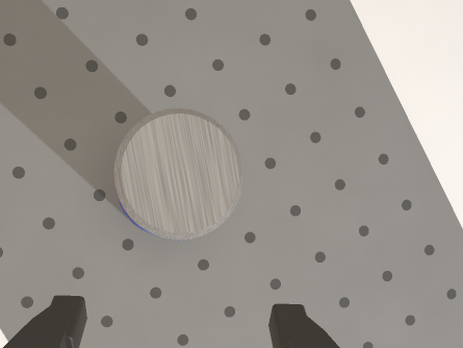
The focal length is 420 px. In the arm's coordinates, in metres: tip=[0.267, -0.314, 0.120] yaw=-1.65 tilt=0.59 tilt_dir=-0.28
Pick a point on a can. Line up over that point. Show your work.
Can: pixel (178, 174)
Going straight down, the gripper lands at: (147, 261)
Error right in the picture ≈ 0.008 m
Error up in the picture ≈ 0.059 m
Picture right, in the arm's axes = (cos(yaw), sin(yaw)) = (cos(-1.65), sin(-1.65)) = (-0.079, -0.997)
Picture up, in the arm's axes = (-sin(yaw), cos(yaw)) = (0.997, -0.079)
Move = error right × picture right + error up × picture up = 0.008 × (-0.079, -0.997) + 0.059 × (0.997, -0.079) = (0.058, -0.013) m
New position = tip + move = (0.267, -0.314) + (0.058, -0.013) = (0.325, -0.327) m
Distance to move = √(0.058² + (-0.013)²) = 0.059 m
Lined up already (within 0.02 m)? 0.059 ≥ 0.02, so no
